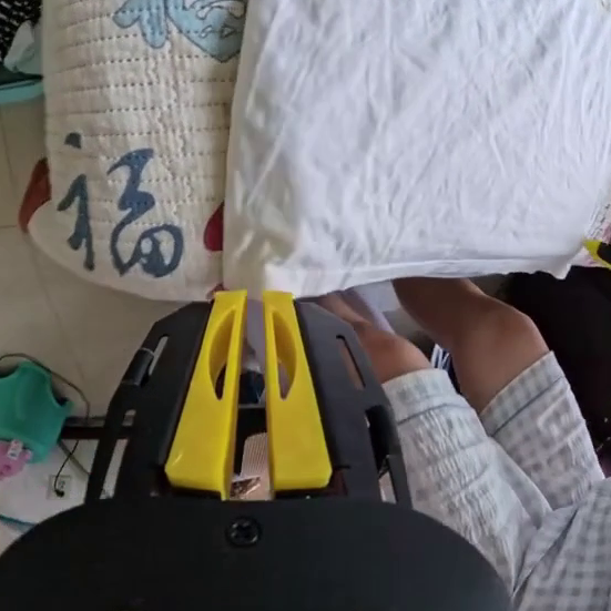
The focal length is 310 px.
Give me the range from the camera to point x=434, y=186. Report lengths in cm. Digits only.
19.3
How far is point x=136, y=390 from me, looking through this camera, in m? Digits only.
0.073
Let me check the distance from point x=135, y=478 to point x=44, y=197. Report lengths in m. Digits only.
0.264
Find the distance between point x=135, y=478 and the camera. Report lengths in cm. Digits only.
5.5
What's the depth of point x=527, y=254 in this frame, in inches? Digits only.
11.5
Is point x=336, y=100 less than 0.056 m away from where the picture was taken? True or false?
False
